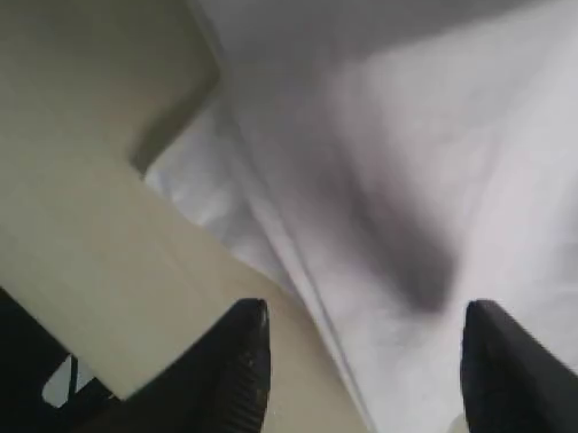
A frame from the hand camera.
Reaching the shirt at pixel 517,138 means the fingers travel 4.2 cm to the right, 3.0 cm up and 4.5 cm forward.
